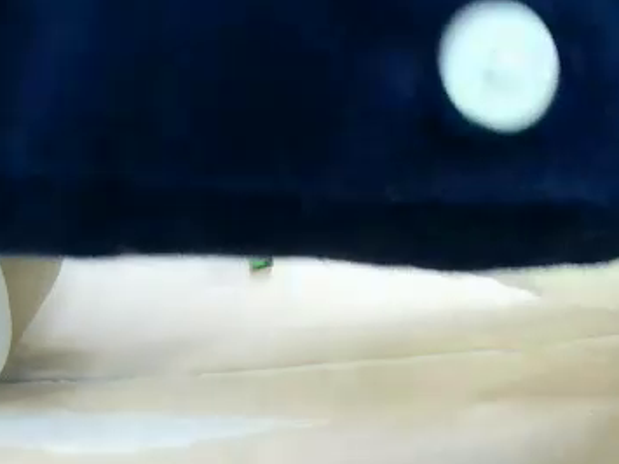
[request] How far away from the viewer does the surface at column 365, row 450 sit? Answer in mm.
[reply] 166 millimetres.
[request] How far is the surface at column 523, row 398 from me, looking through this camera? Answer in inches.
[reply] 6.7 inches.
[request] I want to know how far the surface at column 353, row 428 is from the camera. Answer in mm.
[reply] 172 millimetres.
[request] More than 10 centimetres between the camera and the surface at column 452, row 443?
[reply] Yes.
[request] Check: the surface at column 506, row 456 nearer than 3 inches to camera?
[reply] No.
